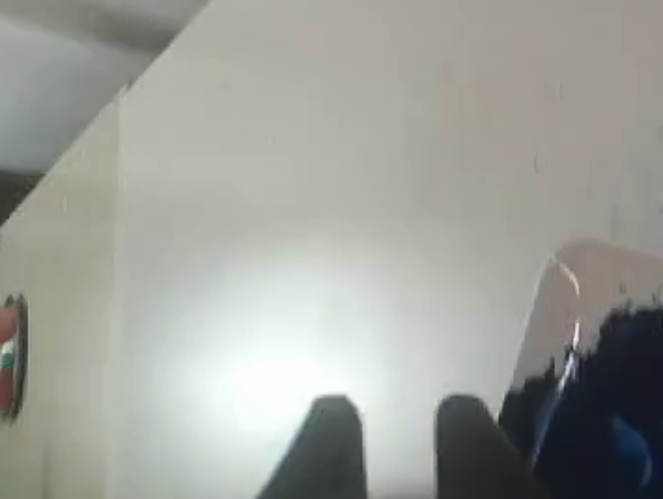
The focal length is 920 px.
Give the depth of the spot at (73, 75) relative to the camera.
A. 3.03 m
B. 1.53 m
C. 6.01 m
B. 1.53 m
For this image, is the camera closer to the spot at (40, 191) or not, when compared with the spot at (639, 432)?
A. No
B. Yes
A. No
From the camera, how far is the red button at (0, 320)?
A. 1.90 m
B. 3.02 m
A. 1.90 m
Let me know the depth of the spot at (619, 380).
A. 0.21 m
B. 0.39 m
B. 0.39 m
Estimate depth: the spot at (15, 283).
A. 3.05 m
B. 4.75 m
C. 1.96 m
C. 1.96 m
Distance of the spot at (79, 290) from the lens?
A. 3.00 m
B. 1.40 m
C. 6.44 m
D. 13.79 m
B. 1.40 m
Let me know the depth of the spot at (447, 460).
A. 0.20 m
B. 0.10 m
B. 0.10 m
